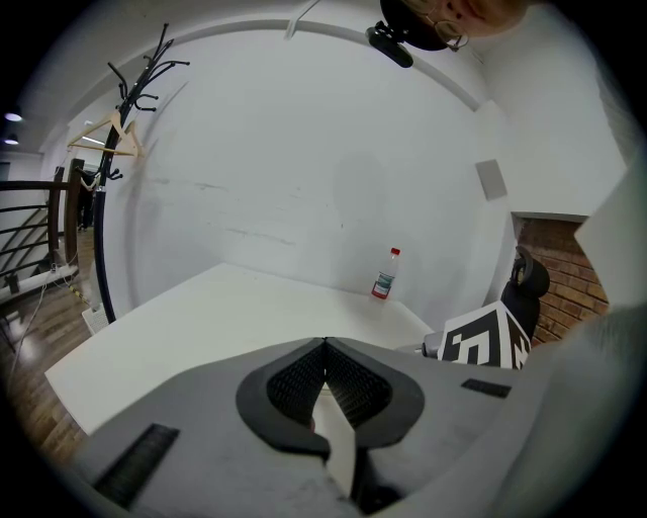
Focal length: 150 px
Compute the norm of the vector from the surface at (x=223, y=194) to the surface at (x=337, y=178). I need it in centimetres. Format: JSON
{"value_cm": 46.8}

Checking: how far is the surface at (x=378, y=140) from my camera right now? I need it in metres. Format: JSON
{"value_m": 0.551}

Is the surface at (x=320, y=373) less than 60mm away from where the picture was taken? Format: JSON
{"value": false}

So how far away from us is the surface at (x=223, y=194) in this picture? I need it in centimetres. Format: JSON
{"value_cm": 53.5}

